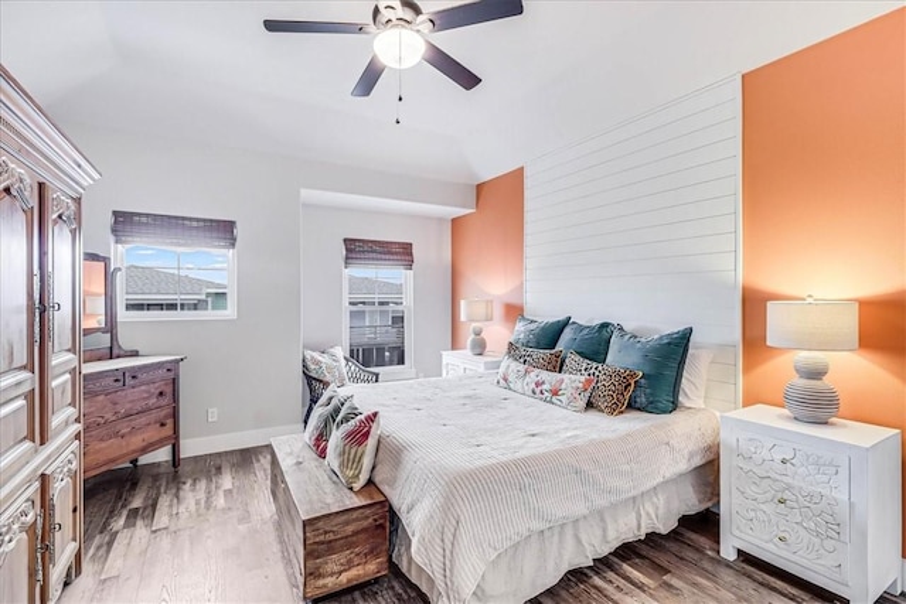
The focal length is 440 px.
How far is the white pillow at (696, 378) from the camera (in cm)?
277.7
